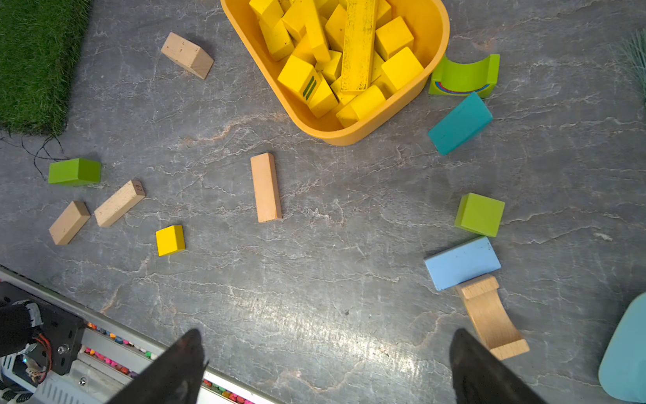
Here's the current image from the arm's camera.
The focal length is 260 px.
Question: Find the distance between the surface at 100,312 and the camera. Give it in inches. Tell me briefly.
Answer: The range from the camera to the surface at 100,312 is 14.6 in.

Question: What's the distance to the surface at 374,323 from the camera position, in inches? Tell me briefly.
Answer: From the lens, the surface at 374,323 is about 10.9 in away.

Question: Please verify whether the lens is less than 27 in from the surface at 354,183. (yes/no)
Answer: yes

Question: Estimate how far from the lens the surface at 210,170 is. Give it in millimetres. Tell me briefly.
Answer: The range from the camera to the surface at 210,170 is 347 mm.

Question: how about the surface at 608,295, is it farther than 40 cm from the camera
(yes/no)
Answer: no

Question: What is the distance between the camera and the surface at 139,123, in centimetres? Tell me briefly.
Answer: Looking through the camera, the surface at 139,123 is about 38.8 cm away.

